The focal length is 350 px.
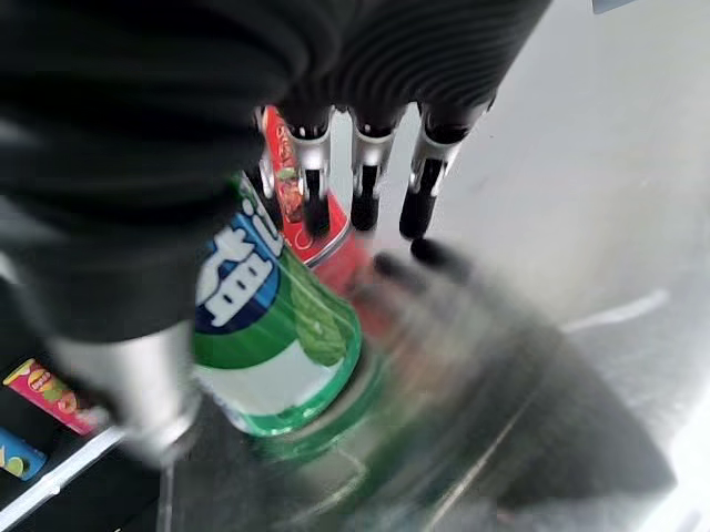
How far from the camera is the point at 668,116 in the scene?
0.17 meters

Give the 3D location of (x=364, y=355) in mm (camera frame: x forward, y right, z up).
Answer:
(159, 12, -33)

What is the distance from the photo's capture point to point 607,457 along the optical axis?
10.3 cm

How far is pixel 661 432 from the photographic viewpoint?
101 mm

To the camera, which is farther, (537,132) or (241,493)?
(537,132)

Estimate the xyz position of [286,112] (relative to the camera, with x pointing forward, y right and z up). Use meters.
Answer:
(0.110, -0.016, 0.053)

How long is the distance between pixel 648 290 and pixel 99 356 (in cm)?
17.0

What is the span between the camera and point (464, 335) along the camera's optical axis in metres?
0.14

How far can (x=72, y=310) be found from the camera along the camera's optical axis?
6.2 cm

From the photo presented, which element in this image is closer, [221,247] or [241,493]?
[221,247]

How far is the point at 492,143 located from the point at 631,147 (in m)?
0.07

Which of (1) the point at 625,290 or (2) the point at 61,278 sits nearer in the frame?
(2) the point at 61,278

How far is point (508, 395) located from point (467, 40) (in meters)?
0.11

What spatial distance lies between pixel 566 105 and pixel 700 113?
0.202 feet

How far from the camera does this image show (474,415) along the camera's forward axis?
0.12m

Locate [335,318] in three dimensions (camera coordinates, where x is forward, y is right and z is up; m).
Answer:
(0.125, -0.001, -0.013)

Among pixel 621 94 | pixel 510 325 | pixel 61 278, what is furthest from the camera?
pixel 621 94

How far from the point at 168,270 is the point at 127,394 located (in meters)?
0.03

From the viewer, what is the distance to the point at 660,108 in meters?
0.18

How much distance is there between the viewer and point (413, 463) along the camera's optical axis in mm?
124

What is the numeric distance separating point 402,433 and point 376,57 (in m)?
0.12

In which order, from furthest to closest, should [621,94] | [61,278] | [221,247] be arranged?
1. [621,94]
2. [221,247]
3. [61,278]

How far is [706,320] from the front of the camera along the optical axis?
114 millimetres
